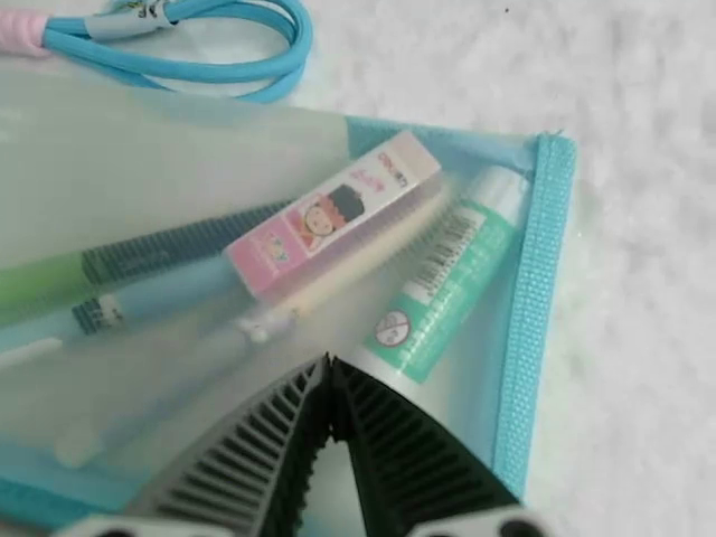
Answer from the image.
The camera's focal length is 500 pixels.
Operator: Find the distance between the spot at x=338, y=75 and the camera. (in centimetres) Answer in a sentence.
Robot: The distance from the camera to the spot at x=338, y=75 is 20.7 cm.
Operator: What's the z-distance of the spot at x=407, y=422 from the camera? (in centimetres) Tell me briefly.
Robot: The spot at x=407, y=422 is at a depth of 10.4 cm.
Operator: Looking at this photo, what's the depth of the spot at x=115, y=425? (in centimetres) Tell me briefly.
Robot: The spot at x=115, y=425 sits 15.8 cm from the camera.
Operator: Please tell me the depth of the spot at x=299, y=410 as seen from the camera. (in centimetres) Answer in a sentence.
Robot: The distance from the camera to the spot at x=299, y=410 is 10.7 cm.
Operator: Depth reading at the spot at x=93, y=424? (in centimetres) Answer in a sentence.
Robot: As far as I can tell, the spot at x=93, y=424 is 15.8 cm from the camera.
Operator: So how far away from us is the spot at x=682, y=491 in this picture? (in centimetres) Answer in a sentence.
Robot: The z-distance from the camera to the spot at x=682, y=491 is 14.7 cm.
